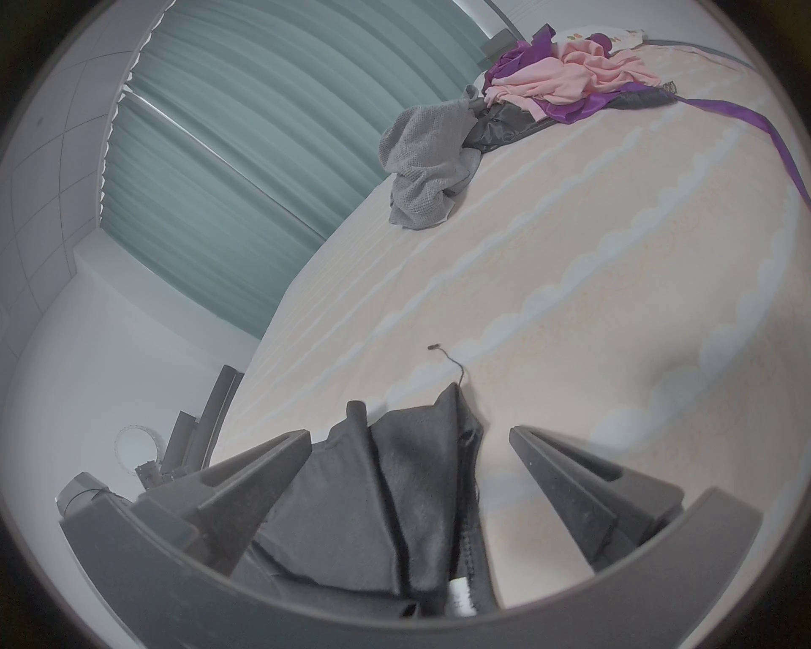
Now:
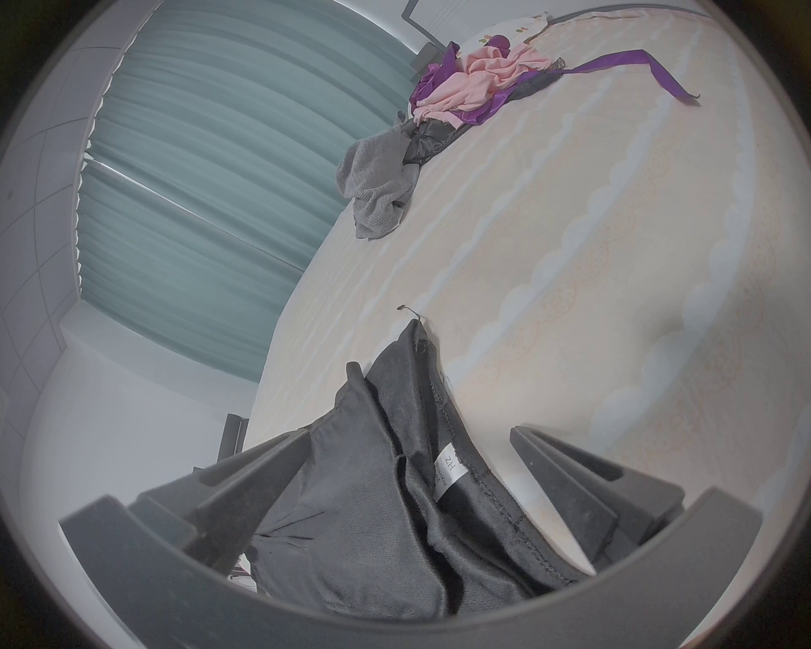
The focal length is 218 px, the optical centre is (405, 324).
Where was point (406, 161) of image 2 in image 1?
[466, 144]
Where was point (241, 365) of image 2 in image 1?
[247, 319]
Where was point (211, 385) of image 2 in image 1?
[213, 334]
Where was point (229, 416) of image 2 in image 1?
[225, 367]
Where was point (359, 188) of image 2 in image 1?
[405, 163]
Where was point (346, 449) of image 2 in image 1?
[329, 507]
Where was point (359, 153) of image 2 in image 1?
[414, 121]
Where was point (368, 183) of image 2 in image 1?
[417, 159]
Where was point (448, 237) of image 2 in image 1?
[522, 266]
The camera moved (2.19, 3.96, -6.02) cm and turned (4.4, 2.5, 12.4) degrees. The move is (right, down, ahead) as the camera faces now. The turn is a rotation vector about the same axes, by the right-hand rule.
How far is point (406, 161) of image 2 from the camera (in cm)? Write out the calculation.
Match in image 1: (466, 144)
Lens distortion: too large to triangulate
Depth: about 36.6 cm
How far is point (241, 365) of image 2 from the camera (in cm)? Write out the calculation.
Match in image 1: (247, 319)
Lens distortion: too large to triangulate
Depth: about 217.3 cm
